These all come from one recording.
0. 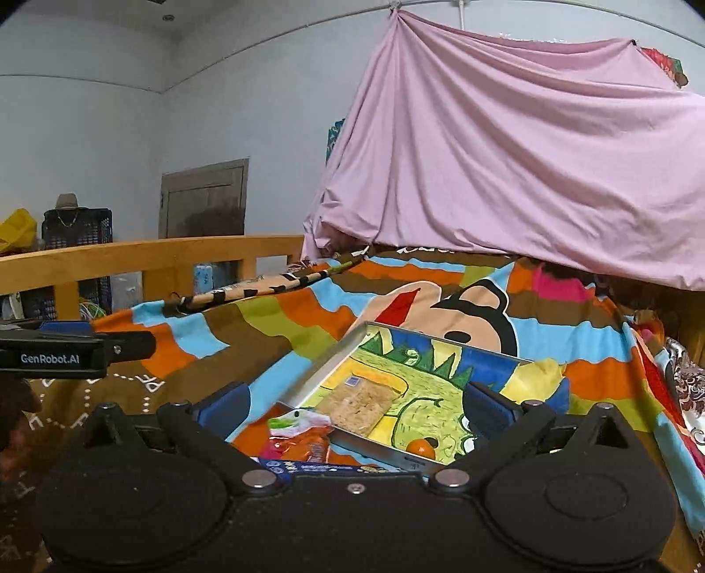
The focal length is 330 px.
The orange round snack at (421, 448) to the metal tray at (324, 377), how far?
0.200 m

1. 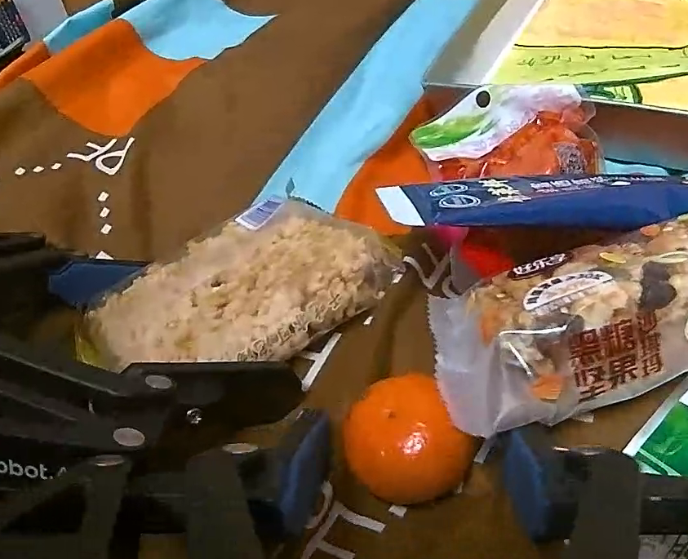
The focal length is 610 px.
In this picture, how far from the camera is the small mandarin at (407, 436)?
0.139 m

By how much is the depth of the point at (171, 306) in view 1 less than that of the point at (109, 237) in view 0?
1.399 m

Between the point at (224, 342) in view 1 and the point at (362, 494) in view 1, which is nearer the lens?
the point at (362, 494) in view 1

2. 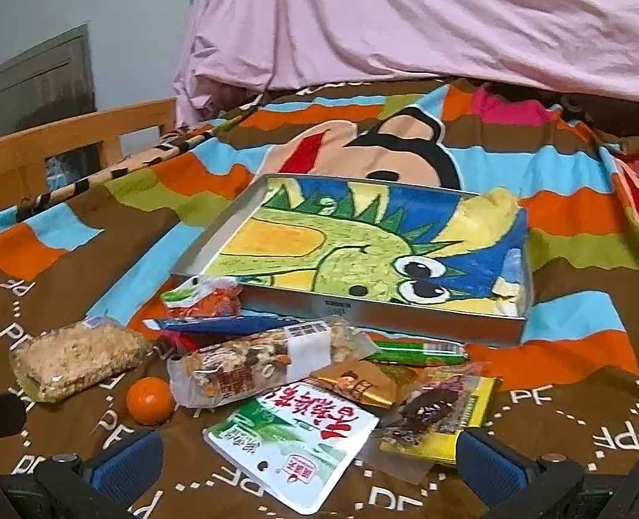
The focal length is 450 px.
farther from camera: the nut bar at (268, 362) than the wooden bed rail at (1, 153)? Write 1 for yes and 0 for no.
0

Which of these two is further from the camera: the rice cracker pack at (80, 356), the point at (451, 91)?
the point at (451, 91)

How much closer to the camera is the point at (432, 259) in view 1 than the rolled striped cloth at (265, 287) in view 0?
0.450 m

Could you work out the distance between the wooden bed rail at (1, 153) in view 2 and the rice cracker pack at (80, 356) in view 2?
0.445 m

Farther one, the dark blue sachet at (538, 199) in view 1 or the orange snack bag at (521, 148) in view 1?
the orange snack bag

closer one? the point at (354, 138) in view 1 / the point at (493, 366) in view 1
the point at (493, 366) in view 1

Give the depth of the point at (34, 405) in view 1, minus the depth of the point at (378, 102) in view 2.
-0.621 m

